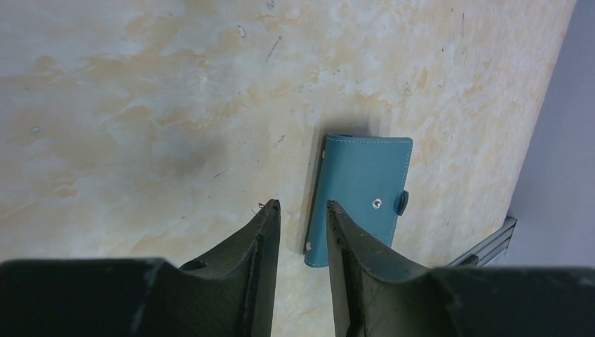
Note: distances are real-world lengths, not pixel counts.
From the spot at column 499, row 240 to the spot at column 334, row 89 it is 63cm.
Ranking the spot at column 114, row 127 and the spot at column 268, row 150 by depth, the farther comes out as the spot at column 268, row 150.
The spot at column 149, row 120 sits 15cm from the camera.
